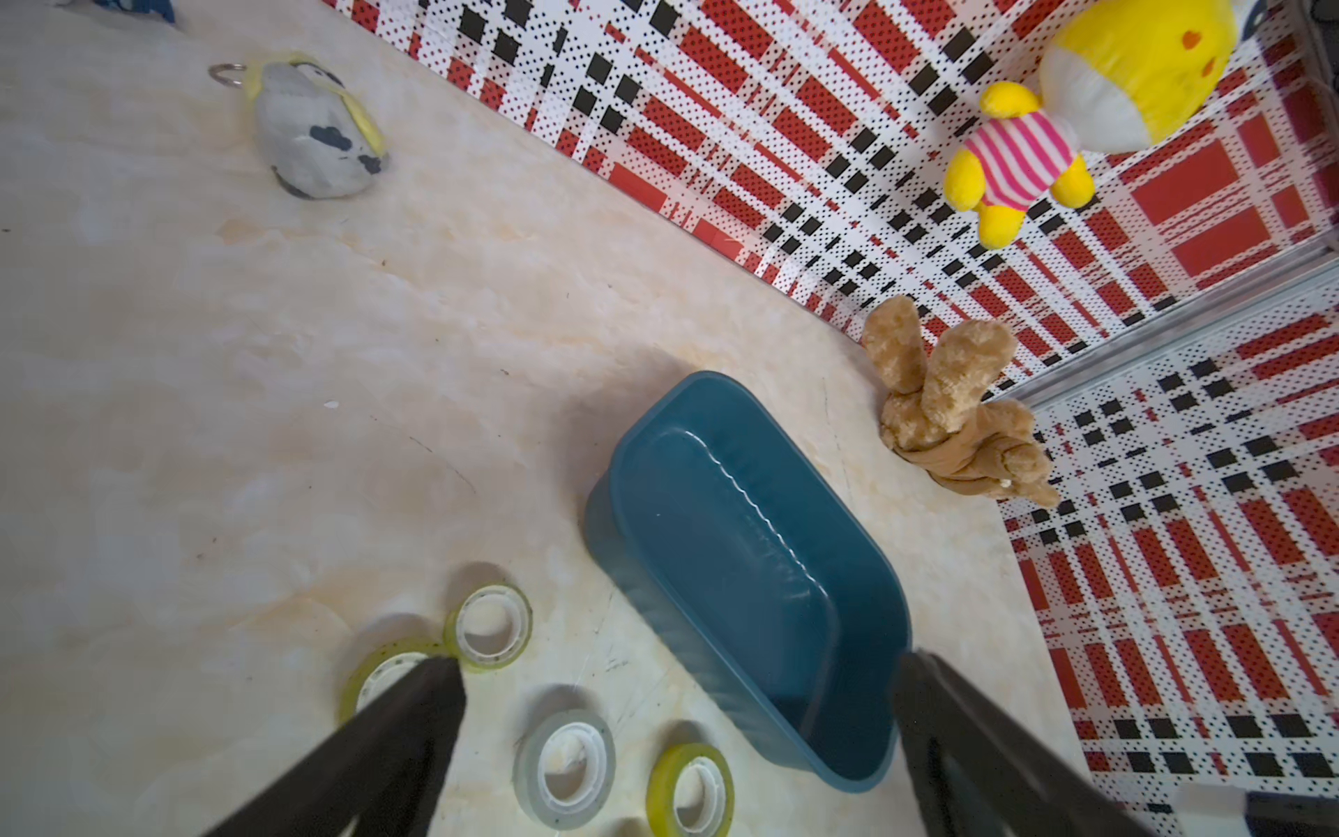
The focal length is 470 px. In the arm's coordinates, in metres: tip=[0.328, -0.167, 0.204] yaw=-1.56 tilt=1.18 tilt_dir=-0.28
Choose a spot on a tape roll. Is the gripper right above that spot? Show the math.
Tape roll: at (565, 759)
Going straight down, the gripper lands at: (447, 733)
Error right in the picture ≈ 0.062 m
Error up in the picture ≈ -0.010 m
Picture right, in the arm's axes = (cos(yaw), sin(yaw)) = (cos(-1.56), sin(-1.56)) = (0.011, -1.000)
Picture up, in the arm's axes = (-sin(yaw), cos(yaw)) = (1.000, 0.011)
Move = error right × picture right + error up × picture up = 0.062 × (0.011, -1.000) + (-0.010) × (1.000, 0.011) = (-0.009, -0.062) m
Goal = tip + move = (0.328, -0.167) + (-0.009, -0.062) = (0.319, -0.229) m
Distance to move = √((-0.009)² + (-0.062)²) = 0.063 m
Lined up (within 0.02 m)? 0.063 ≥ 0.02, so no
